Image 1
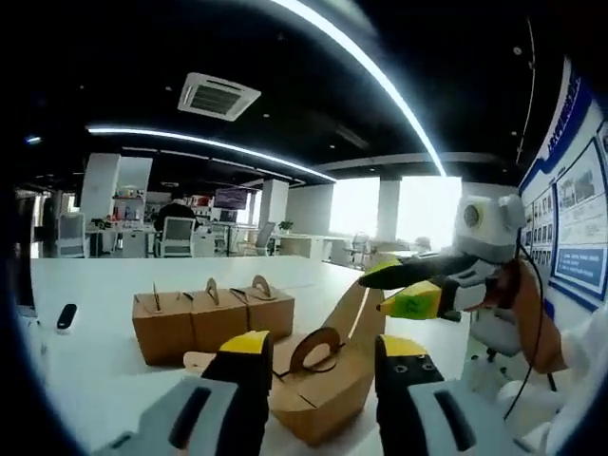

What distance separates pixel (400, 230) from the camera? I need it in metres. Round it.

roughly 4.3m

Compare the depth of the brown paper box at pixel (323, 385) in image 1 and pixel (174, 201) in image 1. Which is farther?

pixel (174, 201) in image 1

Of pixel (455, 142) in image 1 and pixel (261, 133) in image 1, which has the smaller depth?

pixel (455, 142) in image 1

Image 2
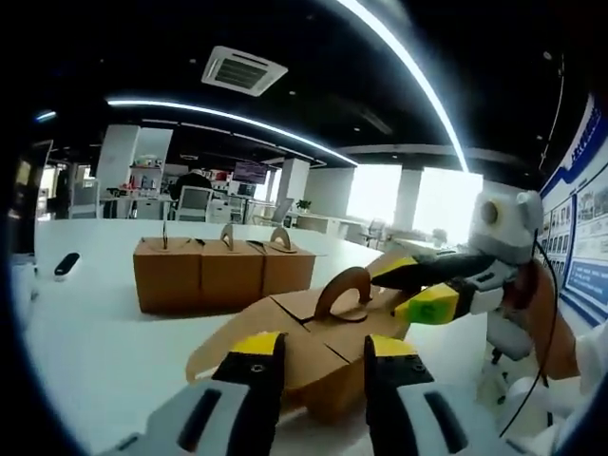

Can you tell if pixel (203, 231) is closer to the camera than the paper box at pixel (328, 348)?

no

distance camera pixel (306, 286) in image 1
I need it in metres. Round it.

roughly 0.7m

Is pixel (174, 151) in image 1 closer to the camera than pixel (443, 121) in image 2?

no

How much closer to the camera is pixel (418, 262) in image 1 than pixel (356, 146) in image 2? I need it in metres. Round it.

4.2m

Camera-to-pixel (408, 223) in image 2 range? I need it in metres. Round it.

roughly 4.3m

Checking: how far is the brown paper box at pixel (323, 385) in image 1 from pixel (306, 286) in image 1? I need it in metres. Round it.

roughly 0.6m

